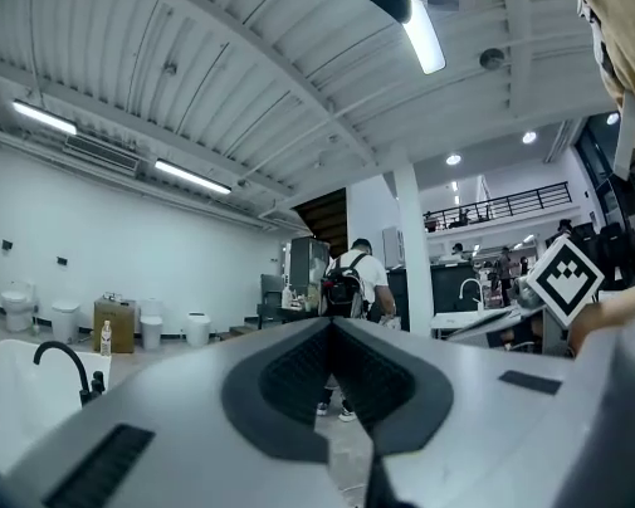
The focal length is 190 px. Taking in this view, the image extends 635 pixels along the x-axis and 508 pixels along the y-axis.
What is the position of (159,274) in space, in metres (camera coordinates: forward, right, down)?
(2.922, -2.834, 0.451)

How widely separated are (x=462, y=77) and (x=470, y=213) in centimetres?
721.0

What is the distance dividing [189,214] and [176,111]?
224.2cm

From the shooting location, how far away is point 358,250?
5.414 feet

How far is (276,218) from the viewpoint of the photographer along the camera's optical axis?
4.343 meters

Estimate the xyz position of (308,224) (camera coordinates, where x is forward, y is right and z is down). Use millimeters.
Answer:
(4068, -192, -636)

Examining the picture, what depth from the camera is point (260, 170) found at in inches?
110.65

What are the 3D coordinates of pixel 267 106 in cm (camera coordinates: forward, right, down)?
(162.1, -55.7, -153.9)

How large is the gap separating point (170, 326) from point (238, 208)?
278.5 cm

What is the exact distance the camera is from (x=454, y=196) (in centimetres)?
695.7

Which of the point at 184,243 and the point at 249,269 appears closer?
the point at 184,243

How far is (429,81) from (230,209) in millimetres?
4048

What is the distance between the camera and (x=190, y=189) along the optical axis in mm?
3317

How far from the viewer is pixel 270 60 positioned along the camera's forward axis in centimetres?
99.5

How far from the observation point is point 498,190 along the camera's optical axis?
5.497 m

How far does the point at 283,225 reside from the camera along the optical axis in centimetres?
447.6

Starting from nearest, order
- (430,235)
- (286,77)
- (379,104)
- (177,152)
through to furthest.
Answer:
(286,77)
(379,104)
(177,152)
(430,235)

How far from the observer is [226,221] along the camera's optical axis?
4.015 m

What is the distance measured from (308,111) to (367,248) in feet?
5.173

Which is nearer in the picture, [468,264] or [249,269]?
[468,264]

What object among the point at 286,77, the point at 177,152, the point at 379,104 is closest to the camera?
the point at 286,77

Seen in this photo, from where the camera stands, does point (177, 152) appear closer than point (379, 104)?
No

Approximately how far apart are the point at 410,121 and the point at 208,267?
13.860 feet
